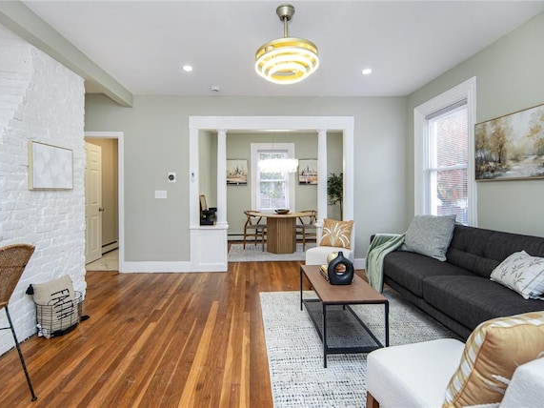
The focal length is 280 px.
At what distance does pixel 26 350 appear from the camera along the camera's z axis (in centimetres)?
215

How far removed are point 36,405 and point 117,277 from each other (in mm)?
2575

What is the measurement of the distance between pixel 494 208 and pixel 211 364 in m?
3.04

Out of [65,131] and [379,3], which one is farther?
[65,131]

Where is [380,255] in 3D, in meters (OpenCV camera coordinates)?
(1.22, 0.58, 3.27)

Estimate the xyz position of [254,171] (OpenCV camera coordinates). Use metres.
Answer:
(-0.44, -0.83, 7.15)

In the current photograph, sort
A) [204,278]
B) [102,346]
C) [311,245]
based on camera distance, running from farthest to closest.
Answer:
[311,245], [204,278], [102,346]

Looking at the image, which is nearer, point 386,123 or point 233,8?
point 233,8

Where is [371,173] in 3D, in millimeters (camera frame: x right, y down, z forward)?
(1552, -472, 4544)

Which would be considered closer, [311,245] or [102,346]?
[102,346]

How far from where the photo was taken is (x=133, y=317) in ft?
8.92

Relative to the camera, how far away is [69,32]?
8.35ft

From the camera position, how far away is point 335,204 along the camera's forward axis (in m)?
7.10

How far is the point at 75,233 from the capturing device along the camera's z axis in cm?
294

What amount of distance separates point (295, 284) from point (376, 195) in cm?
196

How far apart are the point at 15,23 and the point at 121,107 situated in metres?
2.14

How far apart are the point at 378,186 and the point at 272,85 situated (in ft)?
7.38

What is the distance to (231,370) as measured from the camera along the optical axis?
1926mm

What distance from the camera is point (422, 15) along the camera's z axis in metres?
2.46

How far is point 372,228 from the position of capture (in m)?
4.57

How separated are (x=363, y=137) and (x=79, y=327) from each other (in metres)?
4.33

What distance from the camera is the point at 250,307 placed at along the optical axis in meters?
2.99

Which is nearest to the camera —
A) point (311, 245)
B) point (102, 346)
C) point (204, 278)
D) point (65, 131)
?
point (102, 346)
